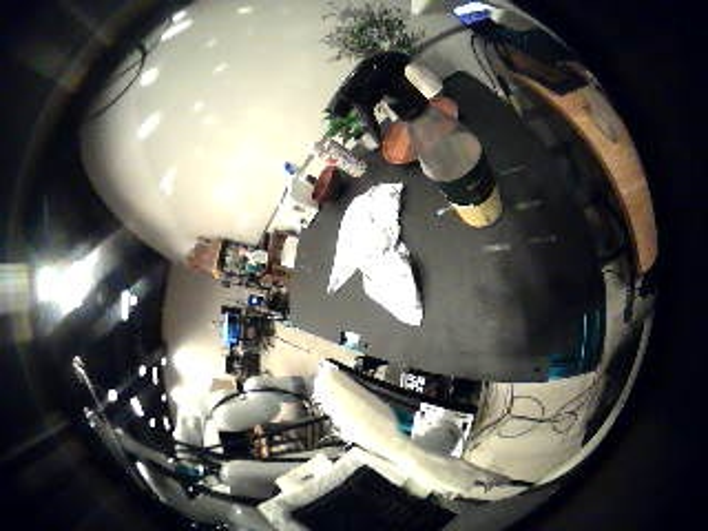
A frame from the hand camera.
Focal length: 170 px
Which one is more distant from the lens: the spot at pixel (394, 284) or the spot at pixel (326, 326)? My answer is the spot at pixel (326, 326).
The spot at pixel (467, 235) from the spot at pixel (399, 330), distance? roughly 24 centimetres
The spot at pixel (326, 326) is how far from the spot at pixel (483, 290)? Somewhere around 50 centimetres.
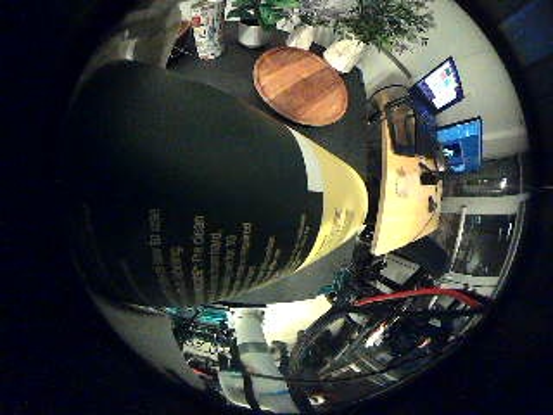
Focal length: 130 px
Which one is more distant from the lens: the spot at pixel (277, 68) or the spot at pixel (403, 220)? My answer is the spot at pixel (403, 220).
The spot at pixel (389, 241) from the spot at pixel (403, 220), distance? roughly 13 centimetres
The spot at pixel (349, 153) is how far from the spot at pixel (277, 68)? Somewhere around 31 centimetres.
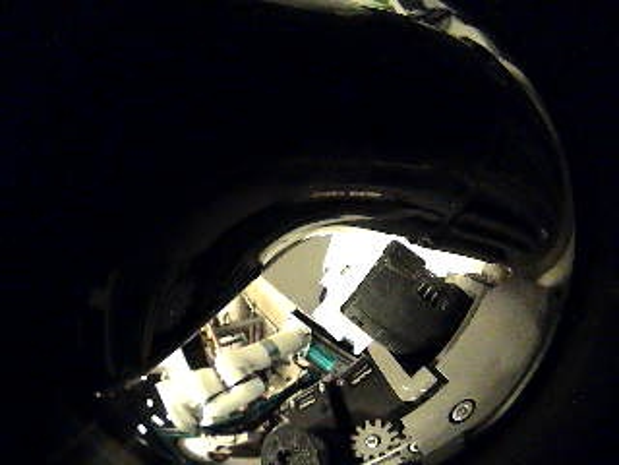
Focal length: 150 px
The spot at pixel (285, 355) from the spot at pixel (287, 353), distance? roughly 1 centimetre
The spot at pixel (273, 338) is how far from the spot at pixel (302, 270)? Somewhere around 27 centimetres.
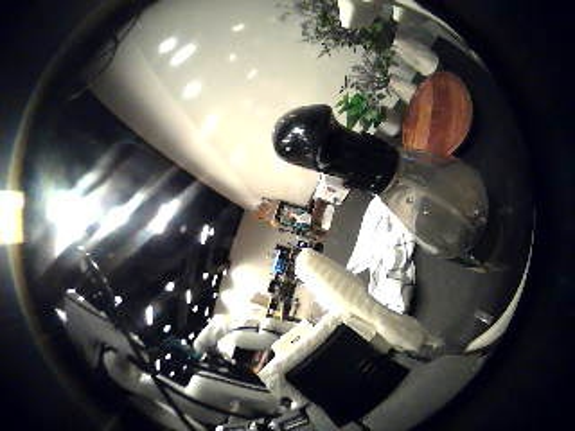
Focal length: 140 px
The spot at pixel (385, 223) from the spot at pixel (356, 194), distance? roughly 40 centimetres
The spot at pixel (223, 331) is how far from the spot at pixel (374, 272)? Somewhere around 65 centimetres.
